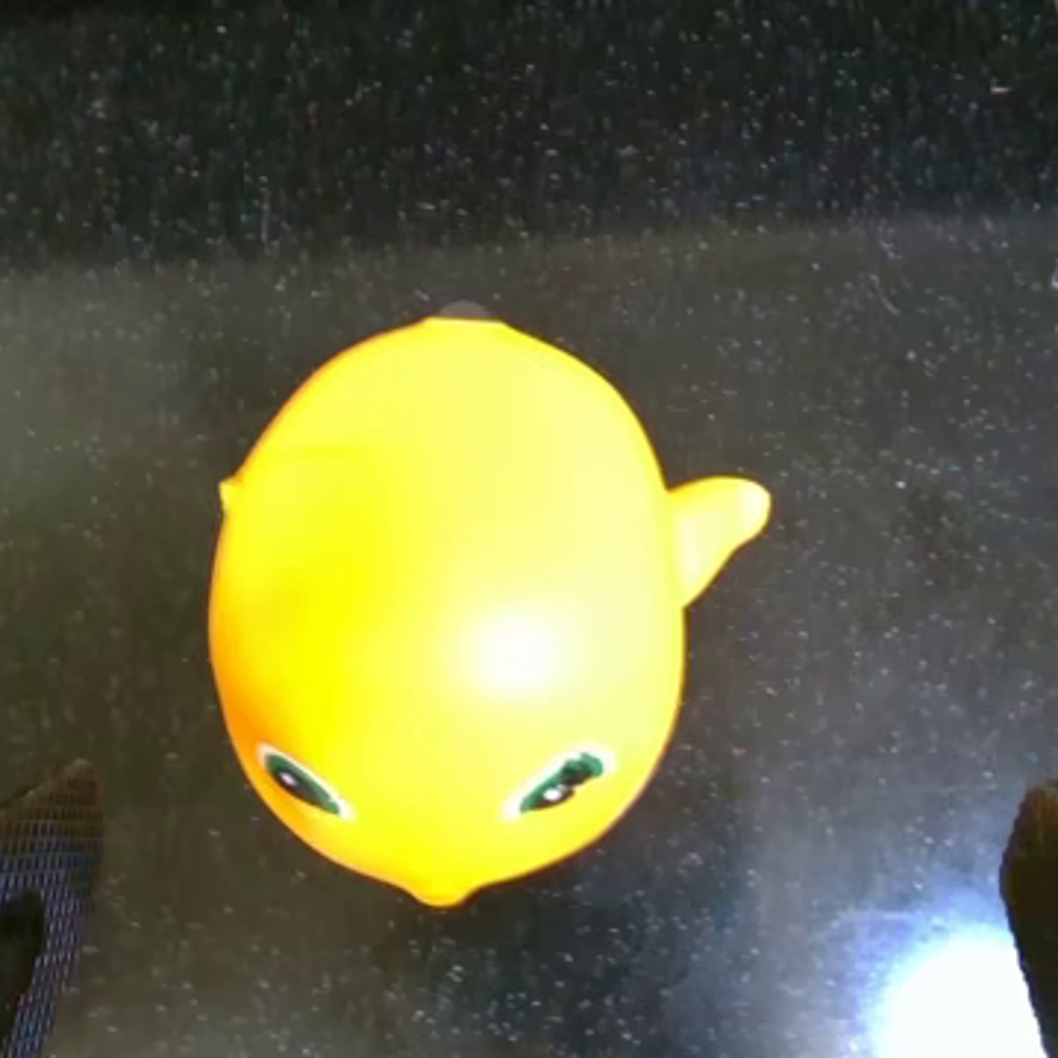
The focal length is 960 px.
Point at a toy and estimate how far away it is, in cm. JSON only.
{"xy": [462, 562], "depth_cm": 9.9}
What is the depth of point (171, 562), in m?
0.24
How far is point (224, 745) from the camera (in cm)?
23.3
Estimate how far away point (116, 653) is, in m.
0.24
